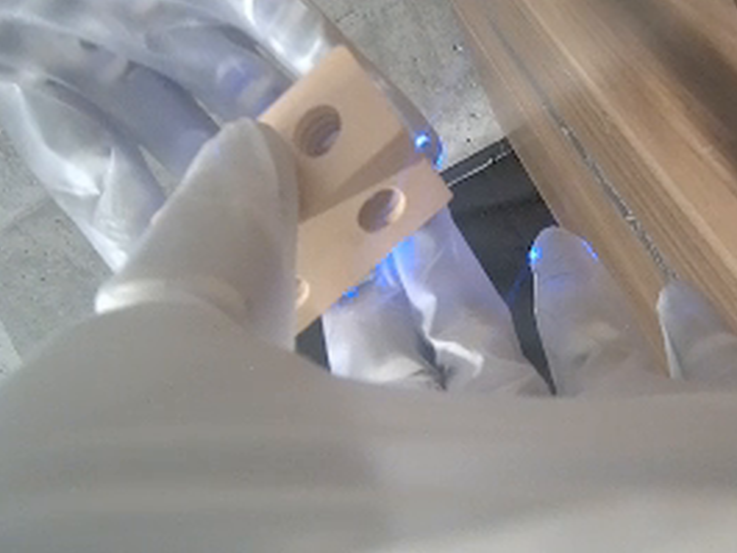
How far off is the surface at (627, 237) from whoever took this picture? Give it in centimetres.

The surface at (627, 237) sits about 40.0 cm away.

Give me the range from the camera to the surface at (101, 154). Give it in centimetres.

Maybe 21.2 cm.

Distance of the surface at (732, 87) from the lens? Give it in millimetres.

That's 181 mm.

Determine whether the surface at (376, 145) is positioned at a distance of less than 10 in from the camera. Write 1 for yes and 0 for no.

1

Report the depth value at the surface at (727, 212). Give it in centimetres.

That's 22.2 cm.

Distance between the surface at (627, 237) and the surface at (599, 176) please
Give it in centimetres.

~4.3 cm

